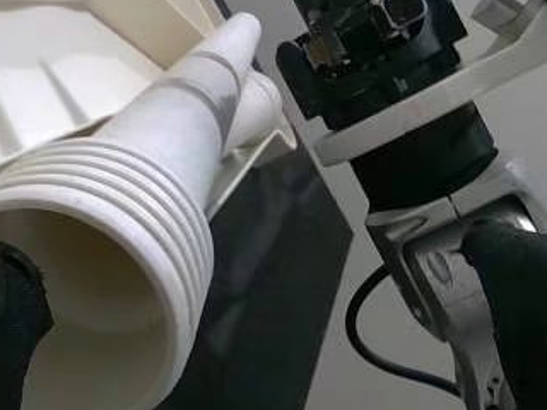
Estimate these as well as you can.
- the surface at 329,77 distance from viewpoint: 228 millimetres.
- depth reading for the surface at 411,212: 247 millimetres.
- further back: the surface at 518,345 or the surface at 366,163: The surface at 366,163.
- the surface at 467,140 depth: 239 millimetres.
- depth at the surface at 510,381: 95 millimetres.
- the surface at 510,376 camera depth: 95 millimetres.
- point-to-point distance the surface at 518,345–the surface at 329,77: 149 millimetres.
